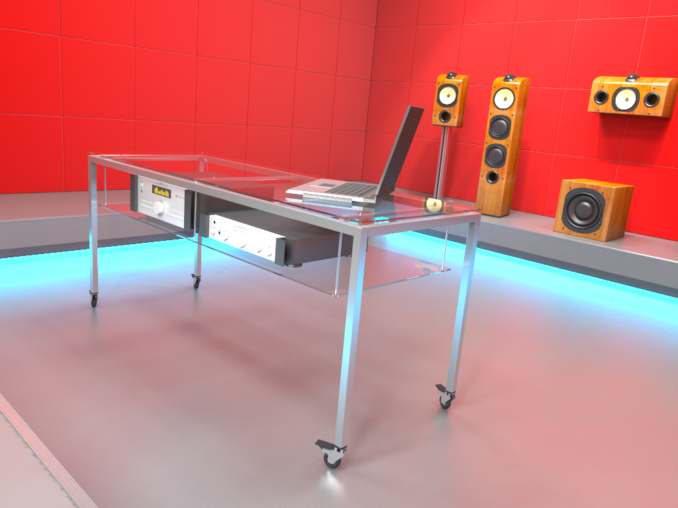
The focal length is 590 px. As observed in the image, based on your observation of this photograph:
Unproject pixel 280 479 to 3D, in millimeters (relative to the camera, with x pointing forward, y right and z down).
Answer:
(1530, -153, 589)

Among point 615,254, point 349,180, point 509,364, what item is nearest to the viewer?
point 509,364

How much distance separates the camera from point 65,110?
12.7ft

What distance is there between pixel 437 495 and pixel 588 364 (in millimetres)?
1235

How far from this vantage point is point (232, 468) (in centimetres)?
156

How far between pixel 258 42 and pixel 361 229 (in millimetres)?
3853

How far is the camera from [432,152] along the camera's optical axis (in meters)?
5.44

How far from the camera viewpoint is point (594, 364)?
97.2 inches

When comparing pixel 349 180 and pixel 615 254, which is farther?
pixel 349 180

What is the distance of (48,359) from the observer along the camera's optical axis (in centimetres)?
209

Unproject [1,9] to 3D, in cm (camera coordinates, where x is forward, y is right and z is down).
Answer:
(348, -200, -145)

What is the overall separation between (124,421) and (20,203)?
7.49 ft

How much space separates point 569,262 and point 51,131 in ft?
11.5

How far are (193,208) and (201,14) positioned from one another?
2911 mm

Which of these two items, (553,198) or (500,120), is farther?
(553,198)

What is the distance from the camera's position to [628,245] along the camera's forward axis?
380 centimetres

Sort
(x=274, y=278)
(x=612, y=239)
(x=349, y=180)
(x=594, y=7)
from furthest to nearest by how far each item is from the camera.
(x=349, y=180), (x=594, y=7), (x=612, y=239), (x=274, y=278)

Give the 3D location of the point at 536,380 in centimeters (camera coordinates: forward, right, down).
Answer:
(226, 76, 49)

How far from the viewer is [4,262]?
124 inches

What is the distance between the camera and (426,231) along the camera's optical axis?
192 inches

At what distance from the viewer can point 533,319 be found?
9.73 ft

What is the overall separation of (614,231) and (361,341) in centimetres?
233

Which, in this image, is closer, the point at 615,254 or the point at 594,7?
the point at 615,254
